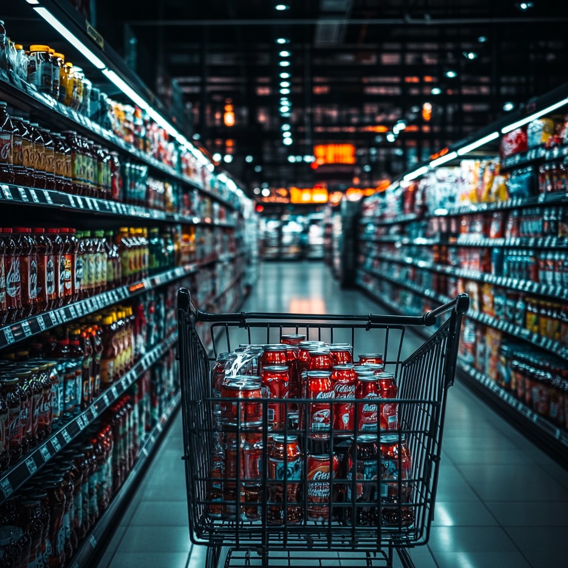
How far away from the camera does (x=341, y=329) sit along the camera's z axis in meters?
9.28

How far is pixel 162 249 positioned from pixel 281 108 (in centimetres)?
1099

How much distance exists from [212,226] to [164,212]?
3.83 metres

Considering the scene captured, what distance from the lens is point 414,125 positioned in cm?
1950

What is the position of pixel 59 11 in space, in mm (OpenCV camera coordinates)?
(-735, -889, 2266)

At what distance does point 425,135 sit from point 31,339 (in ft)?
57.0

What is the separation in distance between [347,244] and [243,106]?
4185 mm

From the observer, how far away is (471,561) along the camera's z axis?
2846 mm

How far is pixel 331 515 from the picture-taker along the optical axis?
168 cm

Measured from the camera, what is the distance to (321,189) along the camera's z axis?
3612 cm

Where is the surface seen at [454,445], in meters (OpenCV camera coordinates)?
(1.09, 1.03, 4.43)

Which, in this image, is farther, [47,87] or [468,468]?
[468,468]

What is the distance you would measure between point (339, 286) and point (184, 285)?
12.0 m

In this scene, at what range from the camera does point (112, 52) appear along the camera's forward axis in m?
3.02

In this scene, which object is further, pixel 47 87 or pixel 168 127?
pixel 168 127

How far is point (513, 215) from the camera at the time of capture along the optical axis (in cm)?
504

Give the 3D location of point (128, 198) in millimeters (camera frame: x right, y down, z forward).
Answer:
(-823, -452, 3684)

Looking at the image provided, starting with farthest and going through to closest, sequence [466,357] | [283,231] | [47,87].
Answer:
[283,231] > [466,357] > [47,87]

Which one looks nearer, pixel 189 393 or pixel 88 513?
pixel 189 393

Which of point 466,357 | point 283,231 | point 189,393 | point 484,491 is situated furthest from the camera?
point 283,231

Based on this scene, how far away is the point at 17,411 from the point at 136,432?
65.9 inches

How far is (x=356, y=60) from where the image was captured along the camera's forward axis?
16188 millimetres

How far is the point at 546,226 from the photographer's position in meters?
4.38
